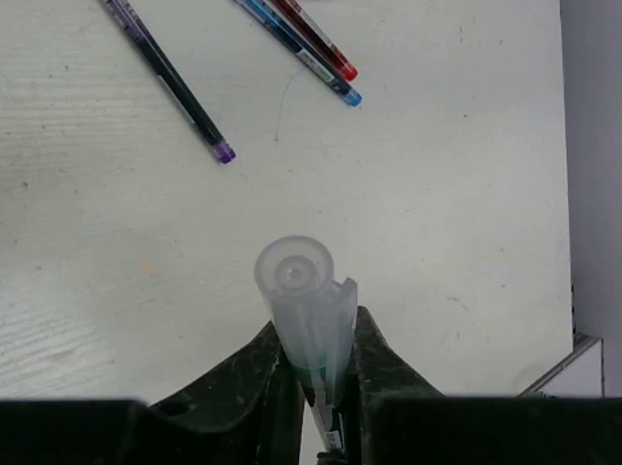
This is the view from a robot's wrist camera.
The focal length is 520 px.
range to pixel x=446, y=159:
43.9 cm.
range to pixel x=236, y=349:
31.9 cm.
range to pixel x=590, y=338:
65.7 cm.
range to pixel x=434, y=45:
42.0 cm.
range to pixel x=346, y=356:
10.7 cm.
